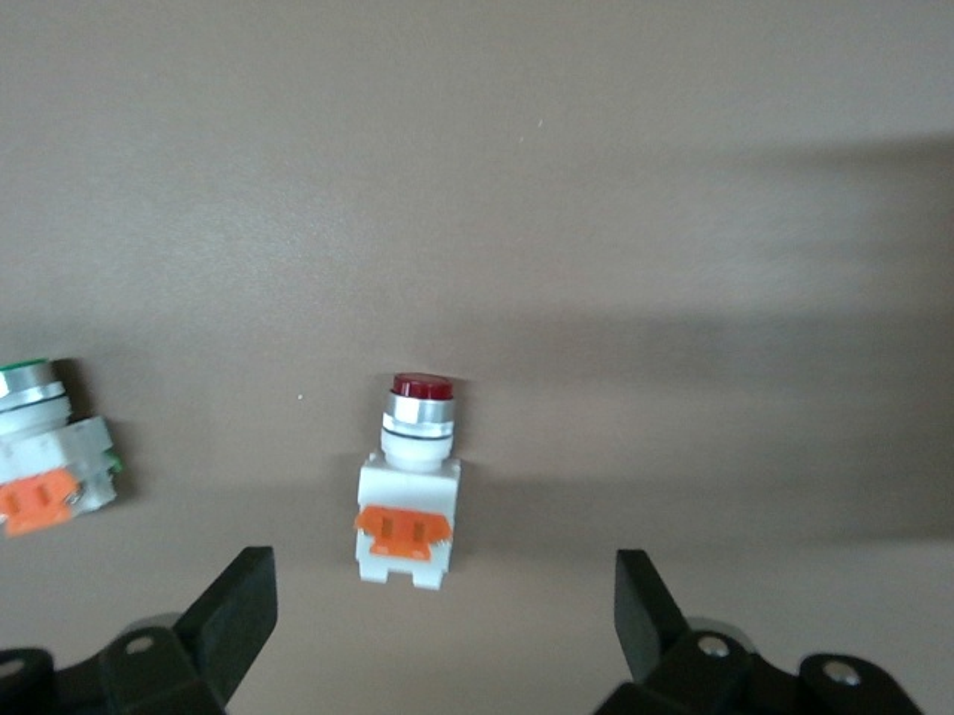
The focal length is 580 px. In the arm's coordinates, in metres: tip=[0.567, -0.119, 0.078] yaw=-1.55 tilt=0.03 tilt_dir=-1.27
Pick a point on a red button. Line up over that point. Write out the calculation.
Red button: at (419, 386)
Where the gripper would land: (450, 513)
Error right in the picture: about -0.010 m
Error up in the picture: about 0.049 m
Picture right, in the arm's axes = (cos(yaw), sin(yaw)) = (cos(-1.55), sin(-1.55)) = (0.021, -1.000)
Picture up, in the arm's axes = (-sin(yaw), cos(yaw)) = (1.000, 0.021)
Move = error right * picture right + error up * picture up = -0.010 * (0.021, -1.000) + 0.049 * (1.000, 0.021) = (0.049, 0.011) m
Goal = tip + move = (0.567, -0.119) + (0.049, 0.011) = (0.616, -0.108) m
Distance to move = sqrt(0.049^2 + 0.011^2) = 0.050 m
Lined up before moving (within 0.02 m)? 0.050 >= 0.02, so no
